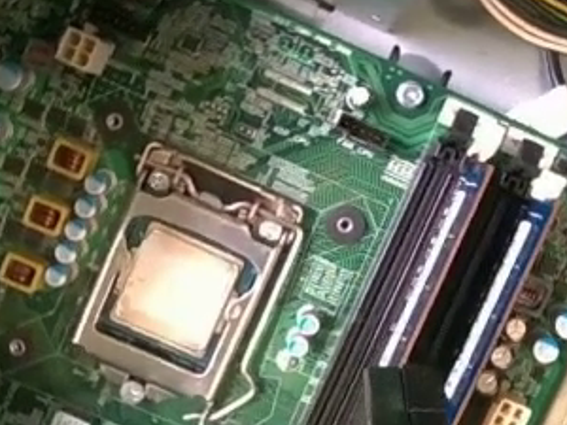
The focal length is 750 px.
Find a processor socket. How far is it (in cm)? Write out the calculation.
Position in the image: (205, 248)
Endpoints: (144, 379), (232, 176)
Size in pixels = sqrt((232 - 144)**2 + (379 - 176)**2) = 221 px
Actual size ~ 6.6 cm
Distance = focal length * actual size / size in pixels = 750 * 6.6 / 221 = 22.4 cm
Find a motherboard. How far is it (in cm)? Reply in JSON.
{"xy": [138, 214], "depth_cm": 21.9}
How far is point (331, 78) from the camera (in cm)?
22.2
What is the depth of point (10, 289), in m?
0.225
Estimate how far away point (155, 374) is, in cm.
22.4
